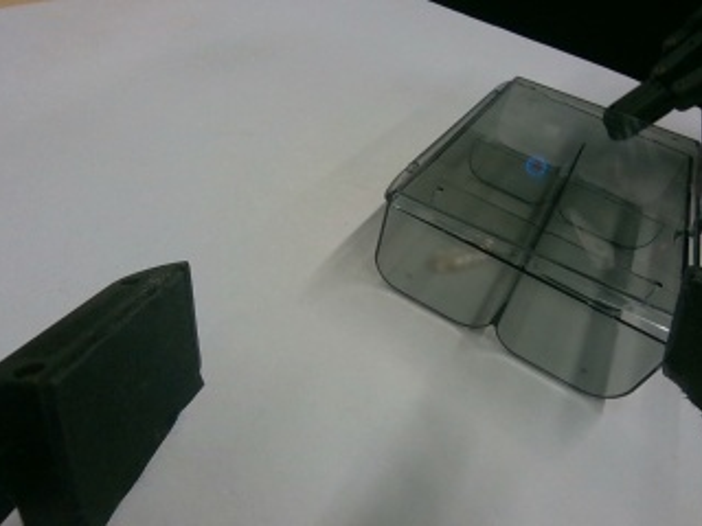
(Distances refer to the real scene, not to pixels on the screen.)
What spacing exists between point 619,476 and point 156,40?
15.67 inches

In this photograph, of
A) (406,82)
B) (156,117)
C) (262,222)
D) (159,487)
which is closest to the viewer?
(159,487)

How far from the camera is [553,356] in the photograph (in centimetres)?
19.2

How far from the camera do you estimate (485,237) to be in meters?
0.18

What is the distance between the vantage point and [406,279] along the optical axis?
213mm

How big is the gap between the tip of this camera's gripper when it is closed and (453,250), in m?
0.08

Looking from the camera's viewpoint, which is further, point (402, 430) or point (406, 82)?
point (406, 82)

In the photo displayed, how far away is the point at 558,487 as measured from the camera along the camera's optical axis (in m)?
0.16

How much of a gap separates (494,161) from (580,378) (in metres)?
0.17

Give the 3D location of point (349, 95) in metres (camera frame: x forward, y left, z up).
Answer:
(0.356, 0.000, 0.125)

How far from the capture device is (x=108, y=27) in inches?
14.49

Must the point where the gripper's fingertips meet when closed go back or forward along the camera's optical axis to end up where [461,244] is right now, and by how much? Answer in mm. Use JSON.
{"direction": "forward", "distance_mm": 72}

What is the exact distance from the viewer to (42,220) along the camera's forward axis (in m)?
0.22

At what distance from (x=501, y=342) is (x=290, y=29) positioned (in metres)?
0.35

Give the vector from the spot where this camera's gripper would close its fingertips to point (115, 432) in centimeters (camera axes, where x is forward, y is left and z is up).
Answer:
(-4.4, 5.1, -1.6)

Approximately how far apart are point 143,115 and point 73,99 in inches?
1.61

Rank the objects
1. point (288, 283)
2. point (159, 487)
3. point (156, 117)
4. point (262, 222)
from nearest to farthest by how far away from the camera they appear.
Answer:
1. point (159, 487)
2. point (288, 283)
3. point (262, 222)
4. point (156, 117)

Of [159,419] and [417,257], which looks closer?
[159,419]

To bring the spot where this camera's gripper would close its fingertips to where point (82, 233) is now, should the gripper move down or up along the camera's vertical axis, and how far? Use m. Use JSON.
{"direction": "up", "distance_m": 0.021}

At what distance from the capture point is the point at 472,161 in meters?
0.30

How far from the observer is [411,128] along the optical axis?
335 millimetres

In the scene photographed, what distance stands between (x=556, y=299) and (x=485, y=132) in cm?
16.1

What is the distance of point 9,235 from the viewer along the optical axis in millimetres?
210

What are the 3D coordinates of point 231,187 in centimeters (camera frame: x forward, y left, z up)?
(25.6, 6.2, 4.0)

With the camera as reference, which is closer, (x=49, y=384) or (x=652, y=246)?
(x=49, y=384)

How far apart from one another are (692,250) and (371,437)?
0.546ft

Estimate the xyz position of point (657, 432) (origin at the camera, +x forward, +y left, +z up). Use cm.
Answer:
(18.6, -12.6, -7.0)
